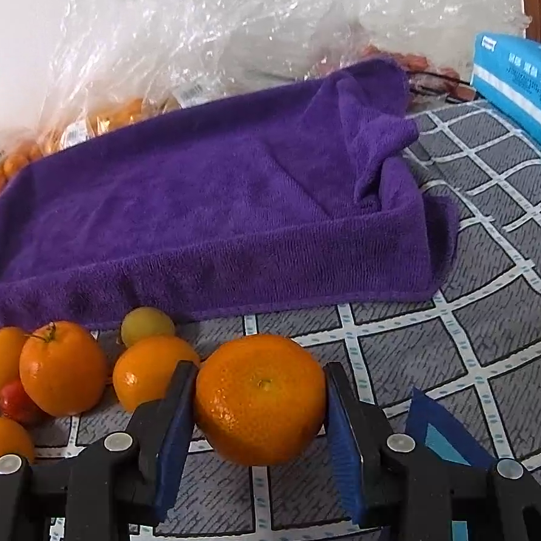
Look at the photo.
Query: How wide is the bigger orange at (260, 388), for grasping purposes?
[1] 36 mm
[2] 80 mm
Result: 1
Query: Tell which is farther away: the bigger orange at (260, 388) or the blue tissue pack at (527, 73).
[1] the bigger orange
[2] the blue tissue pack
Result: 2
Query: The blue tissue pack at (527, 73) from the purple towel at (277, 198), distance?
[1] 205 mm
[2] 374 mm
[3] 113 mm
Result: 1
